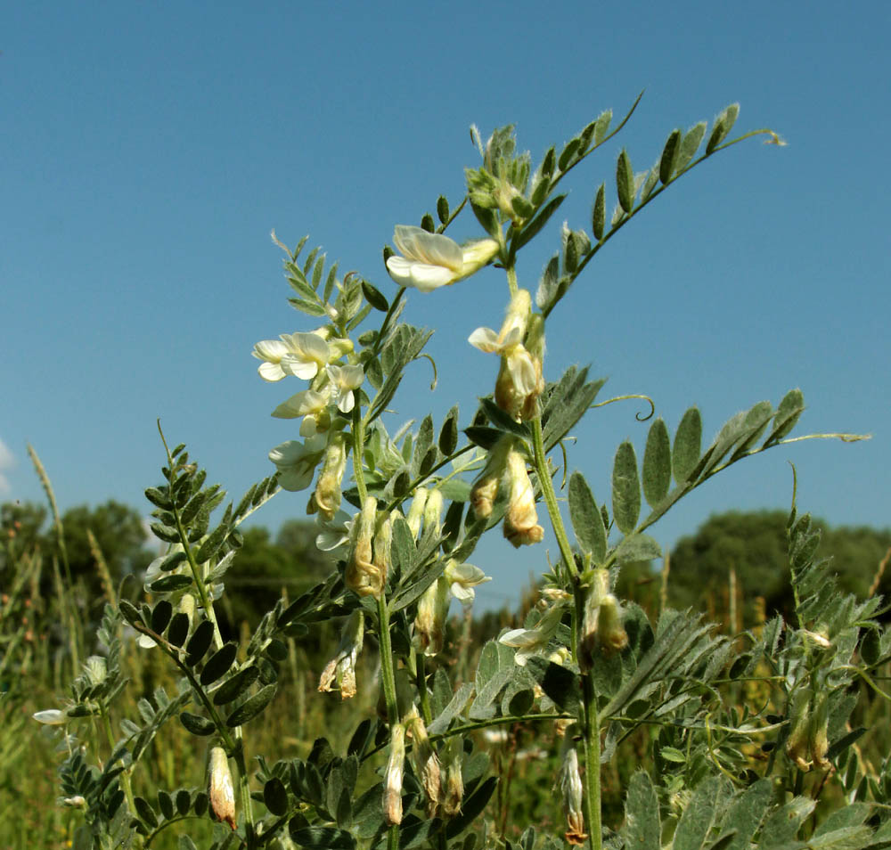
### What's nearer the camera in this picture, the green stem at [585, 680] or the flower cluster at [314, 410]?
the green stem

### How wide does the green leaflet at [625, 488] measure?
0.6 cm

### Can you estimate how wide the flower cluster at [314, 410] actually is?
2.1 cm

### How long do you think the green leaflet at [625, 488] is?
2.0 cm

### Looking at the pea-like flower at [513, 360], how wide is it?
1.5 cm

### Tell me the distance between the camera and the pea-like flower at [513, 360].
28.8 cm

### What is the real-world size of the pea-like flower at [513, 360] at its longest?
2.7 cm

